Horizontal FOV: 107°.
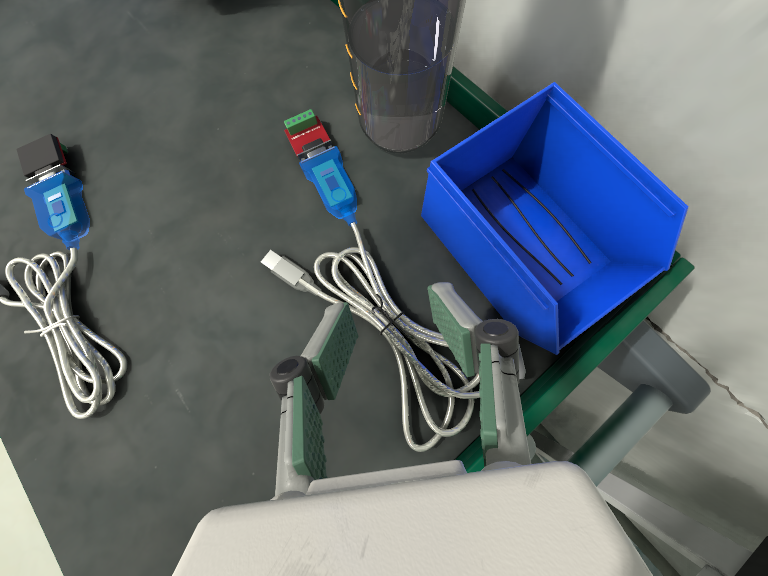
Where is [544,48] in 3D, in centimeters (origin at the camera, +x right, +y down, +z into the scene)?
(11.8, -17.6, 20.7)

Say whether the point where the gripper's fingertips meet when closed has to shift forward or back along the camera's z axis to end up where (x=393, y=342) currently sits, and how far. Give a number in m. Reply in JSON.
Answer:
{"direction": "forward", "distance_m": 0.039}

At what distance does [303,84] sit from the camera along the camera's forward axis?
267 millimetres

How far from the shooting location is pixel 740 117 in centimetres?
15.5

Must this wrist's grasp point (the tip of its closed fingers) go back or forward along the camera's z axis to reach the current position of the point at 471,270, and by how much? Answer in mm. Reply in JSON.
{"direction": "forward", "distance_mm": 51}

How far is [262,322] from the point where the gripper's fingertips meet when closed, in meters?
0.115

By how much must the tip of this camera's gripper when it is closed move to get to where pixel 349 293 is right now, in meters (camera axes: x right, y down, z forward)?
(-0.030, -0.014, 0.049)

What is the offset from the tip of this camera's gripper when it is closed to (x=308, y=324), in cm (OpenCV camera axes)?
(-6.2, 1.0, 5.8)

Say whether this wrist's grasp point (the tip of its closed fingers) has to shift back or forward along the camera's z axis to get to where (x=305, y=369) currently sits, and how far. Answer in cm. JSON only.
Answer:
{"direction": "back", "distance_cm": 4.1}

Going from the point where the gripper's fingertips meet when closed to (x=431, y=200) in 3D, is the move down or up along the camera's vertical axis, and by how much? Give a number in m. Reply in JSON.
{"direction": "up", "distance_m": 0.079}

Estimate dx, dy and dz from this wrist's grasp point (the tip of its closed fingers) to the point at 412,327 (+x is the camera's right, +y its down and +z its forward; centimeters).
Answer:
(1.6, 1.0, 4.3)

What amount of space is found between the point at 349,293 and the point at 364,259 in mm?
28

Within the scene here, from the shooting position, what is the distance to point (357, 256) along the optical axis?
0.221 metres

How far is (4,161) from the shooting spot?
0.858 ft

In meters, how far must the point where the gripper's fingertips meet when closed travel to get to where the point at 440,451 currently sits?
0.105

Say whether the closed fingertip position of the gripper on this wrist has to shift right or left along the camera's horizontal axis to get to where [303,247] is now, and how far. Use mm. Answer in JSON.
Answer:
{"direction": "left", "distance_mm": 70}

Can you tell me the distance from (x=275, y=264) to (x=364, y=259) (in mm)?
69

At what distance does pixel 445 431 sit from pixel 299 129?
0.264 metres

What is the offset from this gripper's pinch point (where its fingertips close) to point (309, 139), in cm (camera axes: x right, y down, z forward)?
(-6.9, -14.7, 8.8)

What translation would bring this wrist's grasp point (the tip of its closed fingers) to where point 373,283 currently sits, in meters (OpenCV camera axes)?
(-0.012, -0.021, 0.049)
